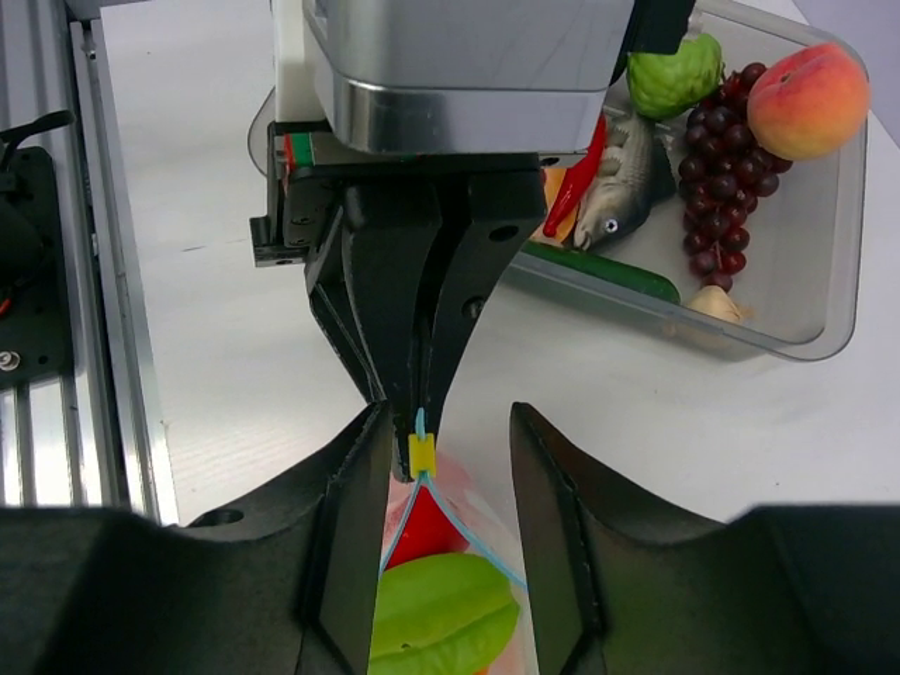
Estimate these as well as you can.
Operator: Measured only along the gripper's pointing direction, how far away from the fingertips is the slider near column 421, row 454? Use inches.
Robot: About 0.4 inches.
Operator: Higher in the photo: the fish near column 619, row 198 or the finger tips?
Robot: The fish near column 619, row 198 is higher in the photo.
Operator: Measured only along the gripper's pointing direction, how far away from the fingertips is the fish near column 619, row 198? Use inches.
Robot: About 11.0 inches.
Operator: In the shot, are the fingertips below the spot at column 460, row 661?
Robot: No.
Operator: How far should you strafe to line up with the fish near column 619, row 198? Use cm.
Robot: That's 13.0 centimetres to the right.
